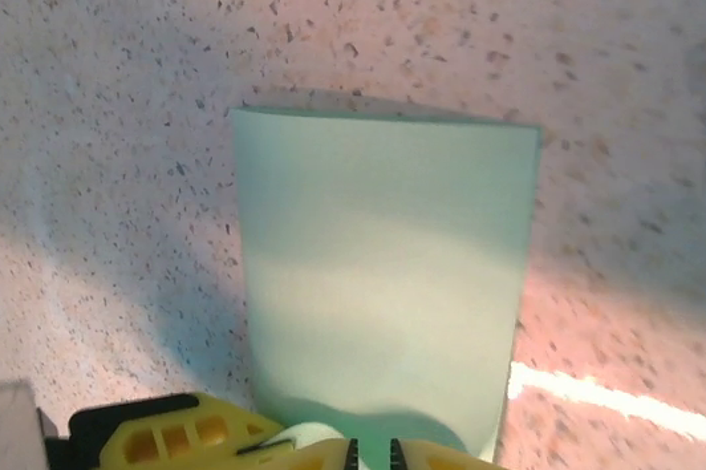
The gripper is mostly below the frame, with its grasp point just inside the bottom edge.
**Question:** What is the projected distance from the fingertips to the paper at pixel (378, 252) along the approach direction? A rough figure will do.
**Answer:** The paper at pixel (378, 252) is 7 cm ahead.

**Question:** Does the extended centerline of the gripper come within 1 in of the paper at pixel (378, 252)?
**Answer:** yes

